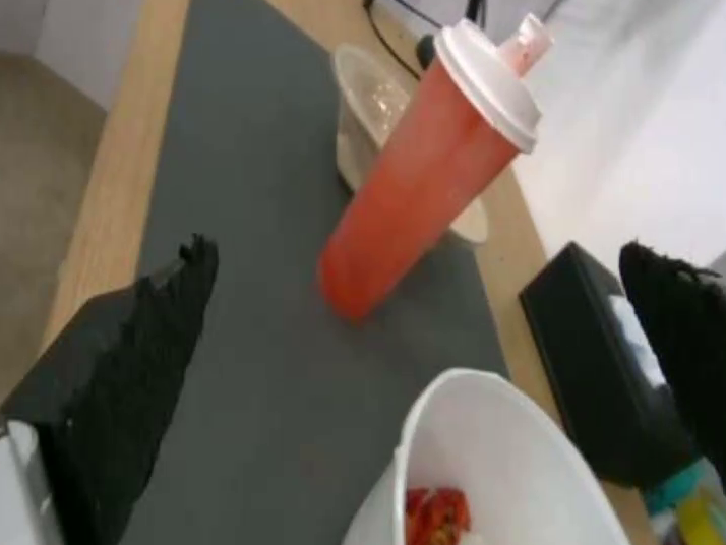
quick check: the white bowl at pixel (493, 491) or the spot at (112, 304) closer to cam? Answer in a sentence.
The spot at (112, 304) is in front.

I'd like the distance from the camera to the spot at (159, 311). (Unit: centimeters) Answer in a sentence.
The depth is 9.8 cm.

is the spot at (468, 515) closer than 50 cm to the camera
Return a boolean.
true

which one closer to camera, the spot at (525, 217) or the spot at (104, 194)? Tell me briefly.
Should be the spot at (104, 194).

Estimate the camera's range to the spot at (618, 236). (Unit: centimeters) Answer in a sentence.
I'd estimate 75.7 cm.

